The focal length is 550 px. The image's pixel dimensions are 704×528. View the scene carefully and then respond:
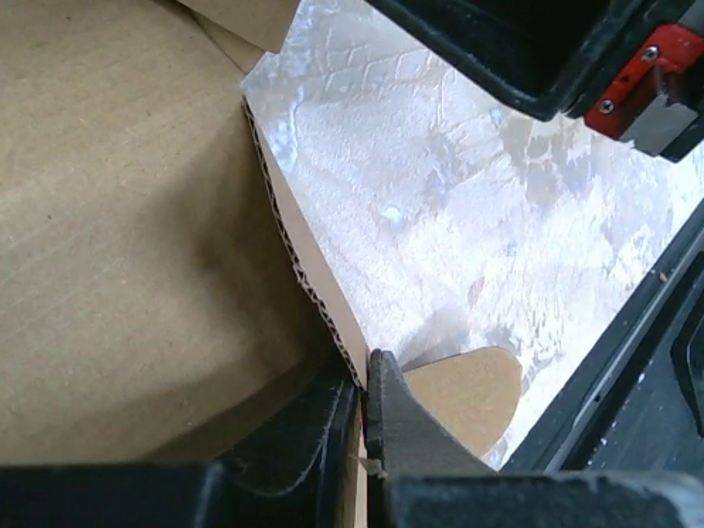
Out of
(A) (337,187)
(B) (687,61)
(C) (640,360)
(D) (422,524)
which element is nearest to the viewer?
(D) (422,524)

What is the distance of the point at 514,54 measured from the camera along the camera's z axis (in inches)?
3.41

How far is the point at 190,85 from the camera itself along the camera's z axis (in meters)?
0.133

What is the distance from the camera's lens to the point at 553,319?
0.238 meters

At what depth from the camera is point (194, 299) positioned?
13.1 centimetres

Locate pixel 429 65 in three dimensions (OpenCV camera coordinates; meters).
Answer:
(0.027, -0.070, 0.193)

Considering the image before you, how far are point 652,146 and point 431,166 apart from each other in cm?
11.2

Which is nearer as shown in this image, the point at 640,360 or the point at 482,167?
the point at 482,167

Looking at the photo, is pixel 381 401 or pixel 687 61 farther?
pixel 381 401

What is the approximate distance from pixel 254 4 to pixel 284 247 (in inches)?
2.29

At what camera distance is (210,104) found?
5.38 inches

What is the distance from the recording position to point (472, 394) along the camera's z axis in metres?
0.189

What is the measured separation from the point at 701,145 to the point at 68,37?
0.439m

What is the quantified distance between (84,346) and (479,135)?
155 mm

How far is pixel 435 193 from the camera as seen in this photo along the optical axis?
190 mm

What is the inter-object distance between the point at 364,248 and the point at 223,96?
0.191 feet

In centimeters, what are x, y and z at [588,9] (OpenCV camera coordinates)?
(3.5, -3.8, 7.9)

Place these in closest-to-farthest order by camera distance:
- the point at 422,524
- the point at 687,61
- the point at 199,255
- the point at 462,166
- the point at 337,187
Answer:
the point at 422,524 < the point at 687,61 < the point at 199,255 < the point at 337,187 < the point at 462,166

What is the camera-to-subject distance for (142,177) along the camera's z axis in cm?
12.5

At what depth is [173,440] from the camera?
0.126 m

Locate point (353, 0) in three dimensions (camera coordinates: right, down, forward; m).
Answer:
(0.001, -0.081, 0.170)

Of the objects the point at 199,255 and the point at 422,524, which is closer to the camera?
the point at 422,524

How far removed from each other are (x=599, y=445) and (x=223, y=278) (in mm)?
209
